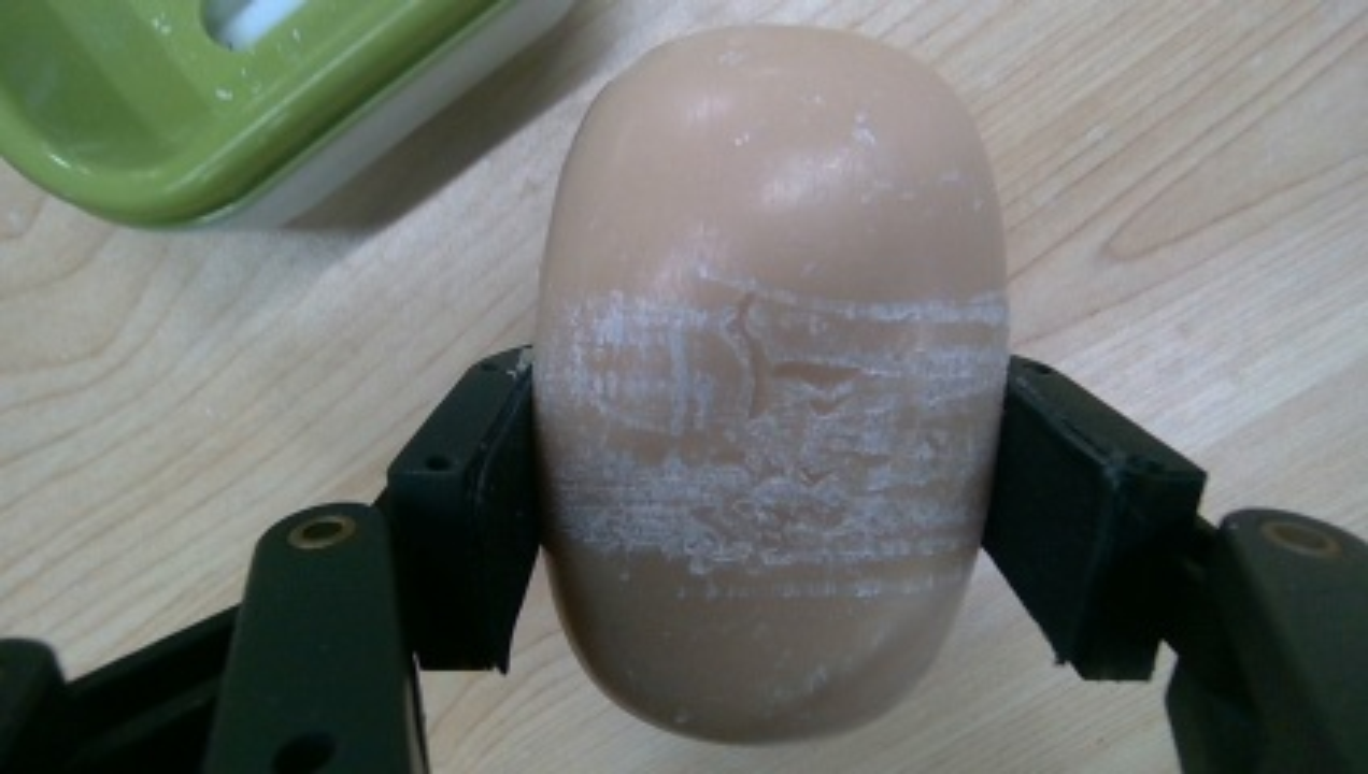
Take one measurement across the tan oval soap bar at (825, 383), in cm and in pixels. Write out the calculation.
Actual size ≈ 5.1 cm
Edges: (537, 383), (1001, 383)
Size in pixels = 1001 − 537 = 464 px
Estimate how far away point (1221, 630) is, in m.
0.063
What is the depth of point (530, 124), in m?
0.129
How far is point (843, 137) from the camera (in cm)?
6.7
